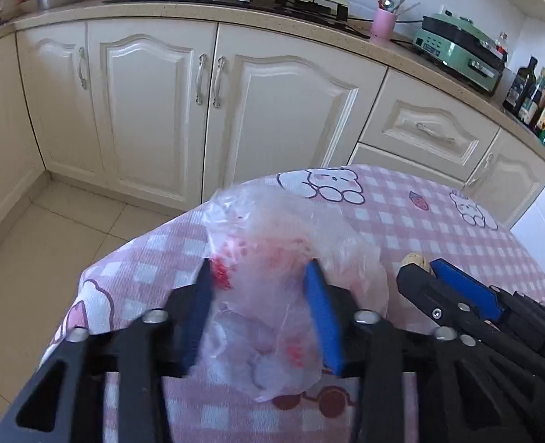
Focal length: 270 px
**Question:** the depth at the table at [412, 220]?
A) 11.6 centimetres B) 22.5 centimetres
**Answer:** B)

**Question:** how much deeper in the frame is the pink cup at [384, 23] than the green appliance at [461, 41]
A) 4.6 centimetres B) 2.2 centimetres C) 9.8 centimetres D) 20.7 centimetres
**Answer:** D)

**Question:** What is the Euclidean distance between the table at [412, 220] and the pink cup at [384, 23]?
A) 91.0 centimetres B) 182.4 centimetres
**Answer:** A)

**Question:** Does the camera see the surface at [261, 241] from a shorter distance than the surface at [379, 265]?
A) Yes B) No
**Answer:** A)

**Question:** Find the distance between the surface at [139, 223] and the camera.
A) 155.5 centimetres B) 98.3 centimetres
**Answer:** B)

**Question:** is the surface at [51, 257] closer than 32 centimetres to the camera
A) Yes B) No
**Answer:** B)

